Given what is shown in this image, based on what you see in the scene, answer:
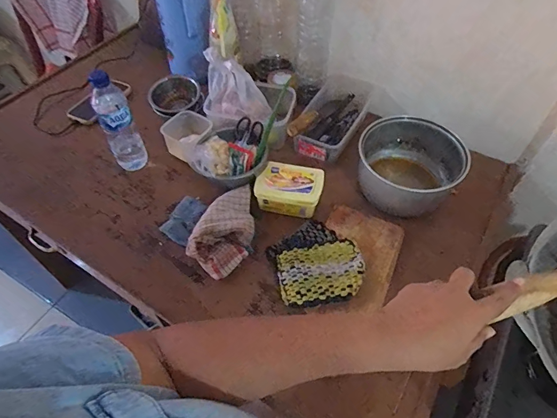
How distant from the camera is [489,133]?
853mm

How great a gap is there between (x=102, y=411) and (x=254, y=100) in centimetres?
68.7

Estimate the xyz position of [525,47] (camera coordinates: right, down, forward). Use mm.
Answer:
(466, -304, 718)

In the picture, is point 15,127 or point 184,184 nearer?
point 184,184

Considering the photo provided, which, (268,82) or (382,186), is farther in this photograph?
(268,82)

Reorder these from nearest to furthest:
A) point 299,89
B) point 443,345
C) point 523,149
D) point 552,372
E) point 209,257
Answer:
point 443,345 → point 552,372 → point 209,257 → point 523,149 → point 299,89

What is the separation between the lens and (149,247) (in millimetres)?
751

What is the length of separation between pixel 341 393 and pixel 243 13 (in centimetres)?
88.8

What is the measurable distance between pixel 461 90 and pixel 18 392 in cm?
89.8

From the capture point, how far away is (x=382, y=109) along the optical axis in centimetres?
96.5

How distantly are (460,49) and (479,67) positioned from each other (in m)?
0.054

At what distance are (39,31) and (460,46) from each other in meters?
1.505

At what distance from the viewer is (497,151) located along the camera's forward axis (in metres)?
0.864

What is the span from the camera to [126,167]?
2.839ft

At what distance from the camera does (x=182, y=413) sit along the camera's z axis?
262 millimetres

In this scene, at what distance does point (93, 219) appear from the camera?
853 mm

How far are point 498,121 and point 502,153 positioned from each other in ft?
0.258

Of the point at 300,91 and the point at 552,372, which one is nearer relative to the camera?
the point at 552,372

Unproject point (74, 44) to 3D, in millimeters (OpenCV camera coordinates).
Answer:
(-742, -600, 1388)

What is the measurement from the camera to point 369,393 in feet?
1.894

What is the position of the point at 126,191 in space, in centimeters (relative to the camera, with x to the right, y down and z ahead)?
(-32.8, -3.7, 81.9)

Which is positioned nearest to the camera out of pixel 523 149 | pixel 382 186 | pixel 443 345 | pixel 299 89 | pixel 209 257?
pixel 443 345

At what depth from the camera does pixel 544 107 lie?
767 mm
